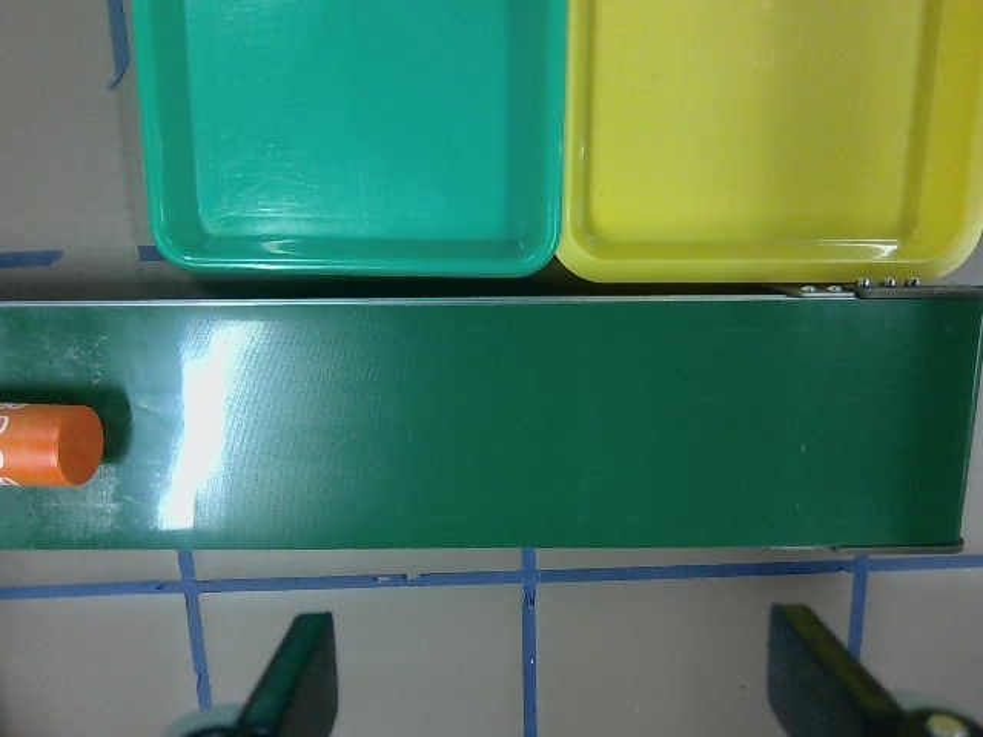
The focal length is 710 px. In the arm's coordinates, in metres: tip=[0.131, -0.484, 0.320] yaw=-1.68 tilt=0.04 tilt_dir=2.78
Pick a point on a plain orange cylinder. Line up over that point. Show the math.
Plain orange cylinder: at (52, 444)
Where the gripper would land: (520, 402)
Offset right in the image ≈ -0.254 m
Offset up in the image ≈ -0.012 m
Image right, in the arm's axes = (cos(yaw), sin(yaw)) = (cos(-1.68), sin(-1.68)) = (-0.109, -0.994)
Image up, in the arm's axes = (-sin(yaw), cos(yaw)) = (0.994, -0.109)
Move = offset right × image right + offset up × image up = -0.254 × (-0.109, -0.994) + (-0.012) × (0.994, -0.109) = (0.016, 0.254) m
Target = tip + move = (0.131, -0.484) + (0.016, 0.254) = (0.147, -0.230) m
Length of the move = √(0.016² + 0.254²) = 0.255 m
Lined up before moving (within 0.02 m)? 0.255 ≥ 0.02, so no
